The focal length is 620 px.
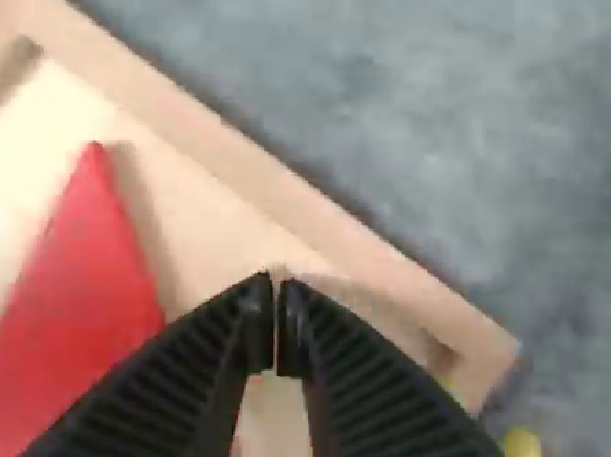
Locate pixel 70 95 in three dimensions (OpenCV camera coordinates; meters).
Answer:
(-0.047, -0.027, 0.123)

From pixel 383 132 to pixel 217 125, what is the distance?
3.6 cm

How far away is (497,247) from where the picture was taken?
136 millimetres

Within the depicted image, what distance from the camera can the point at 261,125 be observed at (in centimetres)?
12.9

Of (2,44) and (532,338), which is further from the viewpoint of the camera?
(532,338)

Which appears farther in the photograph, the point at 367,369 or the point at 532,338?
the point at 532,338

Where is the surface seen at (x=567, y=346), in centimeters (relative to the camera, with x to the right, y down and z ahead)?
(5.7, 2.6, 13.9)

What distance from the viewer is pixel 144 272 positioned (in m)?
0.122

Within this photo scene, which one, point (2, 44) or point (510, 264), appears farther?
point (510, 264)

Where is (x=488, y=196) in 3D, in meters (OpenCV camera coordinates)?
(0.039, -0.007, 0.135)

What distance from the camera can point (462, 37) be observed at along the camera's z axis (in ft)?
0.431

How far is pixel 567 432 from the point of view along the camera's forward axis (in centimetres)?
14.1

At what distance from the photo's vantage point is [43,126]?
0.124 metres

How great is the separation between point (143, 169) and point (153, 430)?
0.183 feet

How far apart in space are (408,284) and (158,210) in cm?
5.2

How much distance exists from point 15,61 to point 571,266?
12.2 cm

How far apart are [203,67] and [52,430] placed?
0.074 m

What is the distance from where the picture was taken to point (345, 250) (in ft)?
0.406

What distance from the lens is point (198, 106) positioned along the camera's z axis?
0.119 m

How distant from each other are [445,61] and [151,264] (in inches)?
2.95

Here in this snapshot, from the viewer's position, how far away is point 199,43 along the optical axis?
126 millimetres
